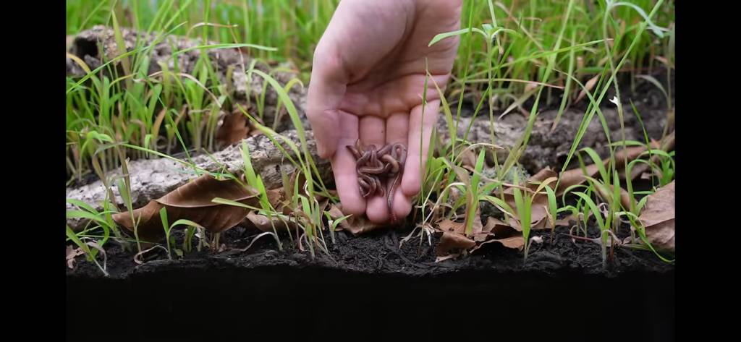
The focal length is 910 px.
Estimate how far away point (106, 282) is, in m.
0.720
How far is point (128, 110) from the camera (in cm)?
91.9
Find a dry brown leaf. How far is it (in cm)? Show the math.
Pixel: (192, 207)
Edge pixels: (116, 222), (255, 194)
Size in pixels = sqrt((255 - 116)**2 + (222 - 194)**2) = 142 px
Actual size ~ 11.5 cm
Depth = focal length * actual size / size in pixels = 910 * 11.5 / 142 = 73.7 cm
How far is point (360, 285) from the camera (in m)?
0.702
